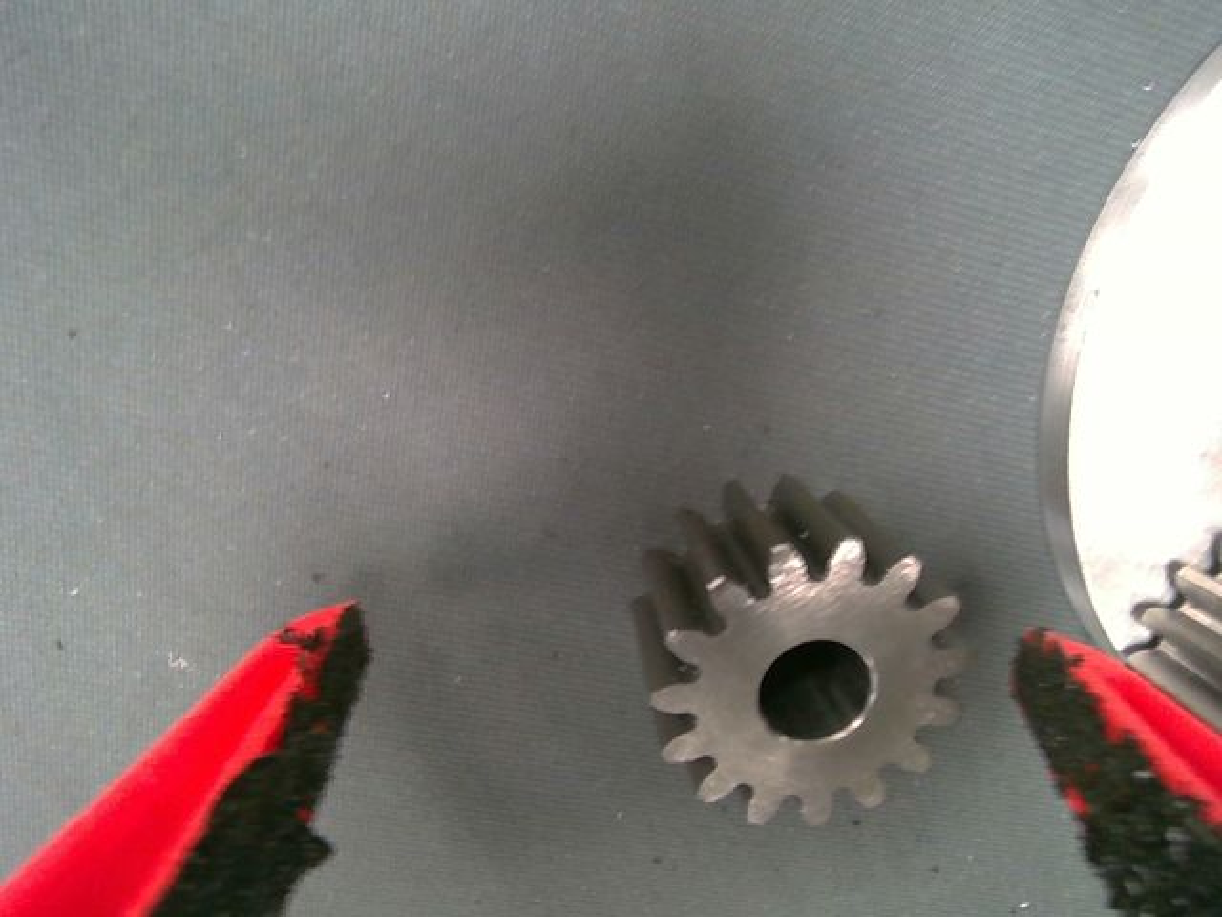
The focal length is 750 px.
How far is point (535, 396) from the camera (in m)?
0.108
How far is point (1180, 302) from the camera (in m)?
0.108
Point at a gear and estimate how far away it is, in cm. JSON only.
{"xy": [799, 602], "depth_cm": 9.3}
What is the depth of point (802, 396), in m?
0.112
